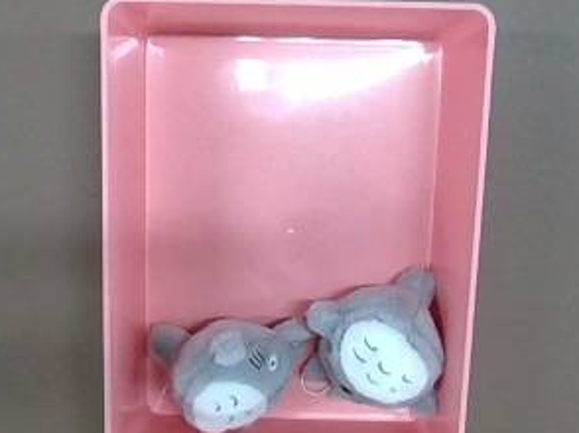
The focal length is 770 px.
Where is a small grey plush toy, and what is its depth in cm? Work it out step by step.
Location: (381, 347)
Edge pixels: (316, 334), (442, 342)
Apparent size = √((442 − 316)² + (342 − 334)²) = 126 px
Real size ≈ 8.9 cm
Depth = focal length × real size ÷ apparent size = 770 × 8.9 ÷ 126 = 54.4 cm
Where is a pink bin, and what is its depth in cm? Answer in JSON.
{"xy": [296, 140], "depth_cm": 57.3}
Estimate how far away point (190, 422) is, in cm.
55.8
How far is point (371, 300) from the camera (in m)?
0.539
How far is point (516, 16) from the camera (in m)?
0.554
